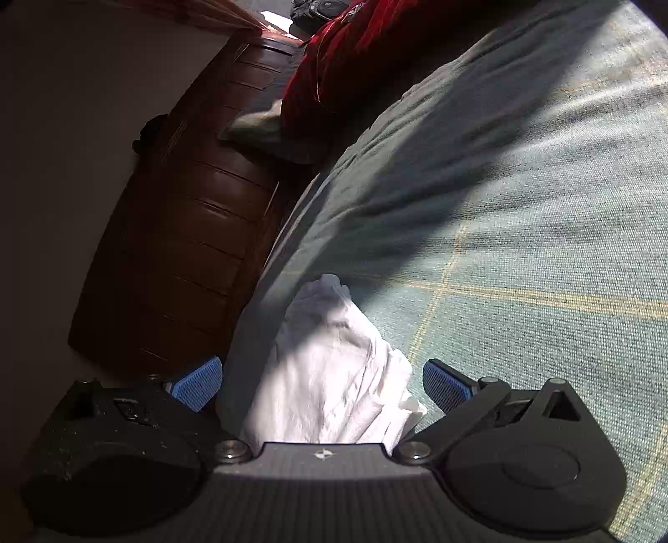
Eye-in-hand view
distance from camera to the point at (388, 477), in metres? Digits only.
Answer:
0.051
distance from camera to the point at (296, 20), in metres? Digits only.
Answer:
1.125
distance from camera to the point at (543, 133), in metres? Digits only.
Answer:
0.166
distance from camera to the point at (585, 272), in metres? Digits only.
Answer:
0.117
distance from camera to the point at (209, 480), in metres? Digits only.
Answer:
0.049
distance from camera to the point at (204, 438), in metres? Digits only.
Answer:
0.062
